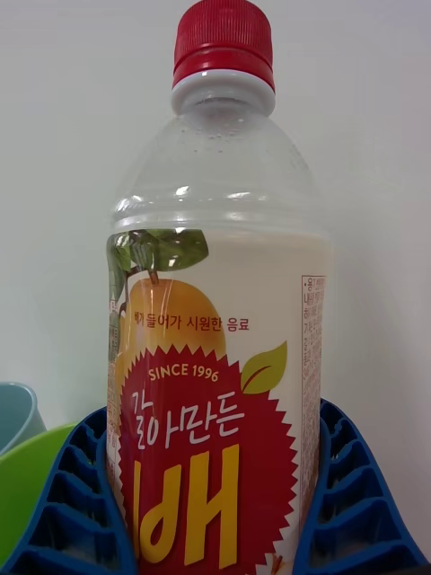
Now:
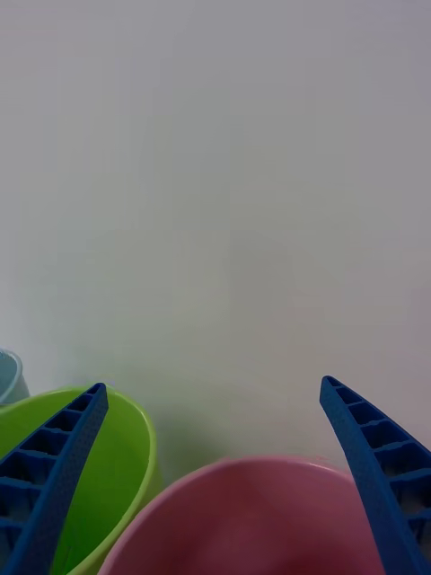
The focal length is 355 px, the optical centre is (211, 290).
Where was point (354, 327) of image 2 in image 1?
[347, 346]
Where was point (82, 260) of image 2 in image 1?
[84, 288]
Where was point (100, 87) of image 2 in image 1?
[94, 127]
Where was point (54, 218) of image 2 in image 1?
[56, 250]
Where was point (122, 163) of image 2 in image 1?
[119, 197]
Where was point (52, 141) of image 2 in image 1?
[51, 178]
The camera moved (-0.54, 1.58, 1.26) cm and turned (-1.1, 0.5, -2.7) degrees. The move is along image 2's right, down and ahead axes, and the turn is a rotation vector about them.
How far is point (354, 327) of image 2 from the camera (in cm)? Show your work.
Match in image 1: (347, 346)
Lens distortion: small
With the camera's turn undone = (347, 346) rotated by (1.1, -0.5, 2.7) degrees = (340, 345)
Disparity in y = 345 - 327 = 18 px
Pixels from centre = 345 - 290 = 55 px
Depth = (focal length × move down - pixels from centre × move ahead) / disparity = (355 × 1.58 - 55 × 1.26) / 18 = (560.9 - 69.3) / 18 = 491.6 / 18 = 27.3 cm
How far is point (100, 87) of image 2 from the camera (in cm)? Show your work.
Match in image 1: (94, 127)
Lens distortion: small
With the camera's turn undone = (94, 127) rotated by (1.1, -0.5, 2.7) degrees = (98, 113)
Disparity in y = 113 - 87 = 26 px
Pixels from centre = 113 - 290 = -177 px
Depth = (focal length × move down - pixels from centre × move ahead) / disparity = (355 × 1.58 - (-177) × 1.26) / 26 = (560.9 - (-223.02)) / 26 = 783.92 / 26 = 30.2 cm
